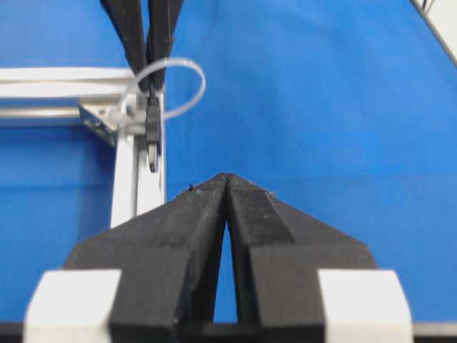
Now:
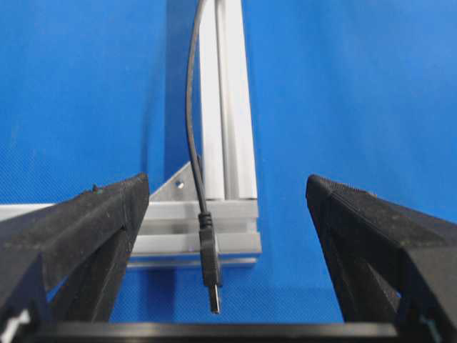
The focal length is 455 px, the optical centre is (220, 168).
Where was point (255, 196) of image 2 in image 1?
out of view
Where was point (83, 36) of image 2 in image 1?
out of view
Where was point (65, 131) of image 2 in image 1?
out of view
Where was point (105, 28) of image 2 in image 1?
out of view
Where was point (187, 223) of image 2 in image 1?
out of view
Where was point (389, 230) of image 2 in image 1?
on the gripper
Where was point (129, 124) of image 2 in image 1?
out of view
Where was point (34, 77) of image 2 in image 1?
out of view
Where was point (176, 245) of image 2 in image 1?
out of view
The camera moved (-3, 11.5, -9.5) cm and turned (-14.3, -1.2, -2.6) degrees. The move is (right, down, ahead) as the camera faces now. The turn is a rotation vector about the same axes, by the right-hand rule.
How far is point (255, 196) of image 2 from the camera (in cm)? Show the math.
In image 1: out of view, so can't triangulate
Depth by eye: about 25.3 cm
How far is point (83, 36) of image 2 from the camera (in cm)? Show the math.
In image 1: out of view, so can't triangulate
Depth by eye: about 32.8 cm
